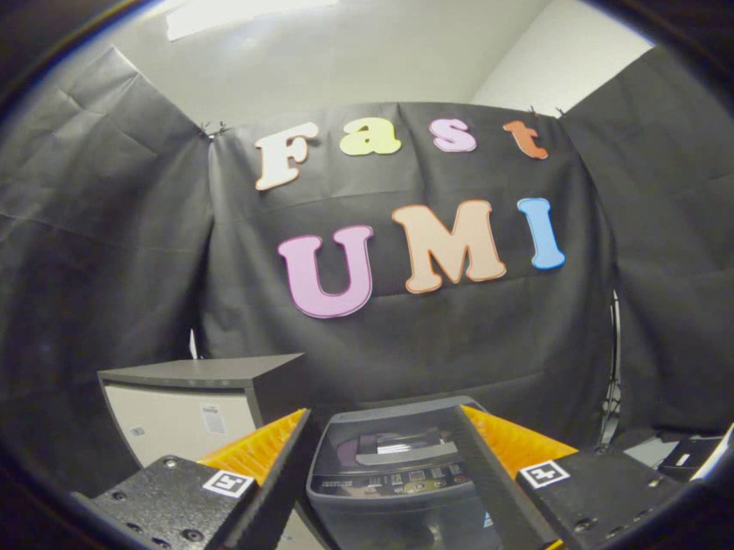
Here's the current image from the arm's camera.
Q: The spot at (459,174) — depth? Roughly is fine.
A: 895 mm
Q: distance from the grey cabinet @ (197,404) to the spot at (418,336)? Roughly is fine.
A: 607 mm
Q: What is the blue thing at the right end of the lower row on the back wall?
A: A letter I
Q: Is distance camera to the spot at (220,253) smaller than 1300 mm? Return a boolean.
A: true
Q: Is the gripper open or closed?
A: Open
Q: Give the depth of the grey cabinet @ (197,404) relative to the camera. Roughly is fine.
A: 318 mm
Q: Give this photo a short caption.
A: Gripper facing colorful letters on black cloth
